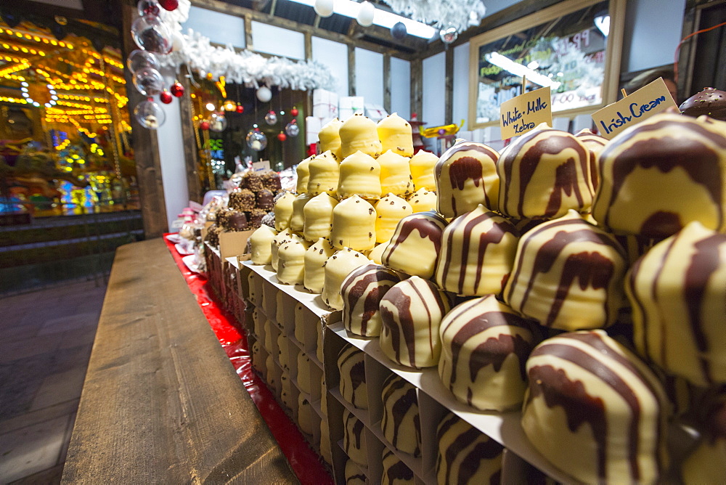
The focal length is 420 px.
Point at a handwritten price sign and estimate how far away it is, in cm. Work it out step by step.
Location: (633, 109)
Endpoints: (597, 128), (668, 91)
Apparent size = √((668 − 597)² + (128 − 91)²) = 80 px
Actual size ≈ 8.0 cm
Distance from the camera = focal length × actual size / apparent size = 420 × 8.0 / 80 = 42.0 cm
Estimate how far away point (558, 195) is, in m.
0.37
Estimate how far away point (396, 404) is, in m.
0.43
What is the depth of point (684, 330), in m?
0.31
